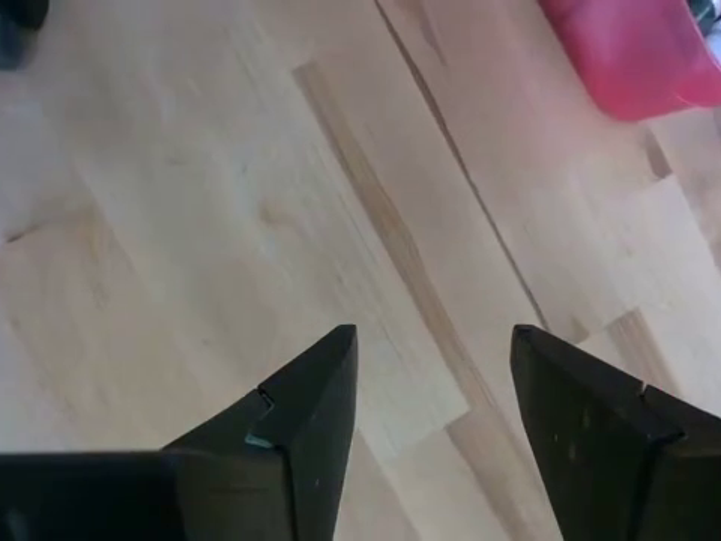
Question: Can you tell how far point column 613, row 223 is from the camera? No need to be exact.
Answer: Looks like 8 inches.

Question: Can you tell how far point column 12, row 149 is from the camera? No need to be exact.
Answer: Looks like 7 inches.

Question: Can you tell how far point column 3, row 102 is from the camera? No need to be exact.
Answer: Looks like 7 inches.

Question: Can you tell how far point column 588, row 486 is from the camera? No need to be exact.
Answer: Looks like 3 inches.

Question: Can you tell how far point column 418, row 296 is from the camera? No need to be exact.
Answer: Looks like 8 inches.

